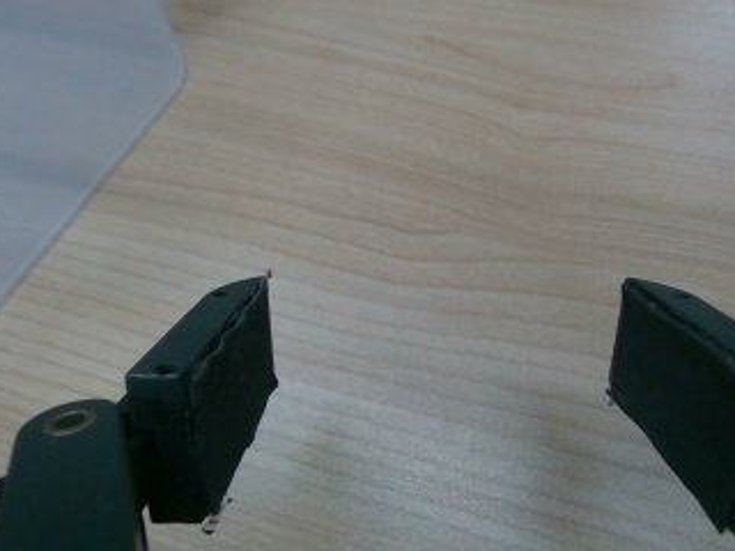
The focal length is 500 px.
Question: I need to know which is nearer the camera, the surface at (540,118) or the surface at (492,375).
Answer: surface at (492,375)

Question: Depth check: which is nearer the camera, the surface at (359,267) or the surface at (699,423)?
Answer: surface at (699,423)

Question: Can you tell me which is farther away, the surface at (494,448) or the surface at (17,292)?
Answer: surface at (17,292)

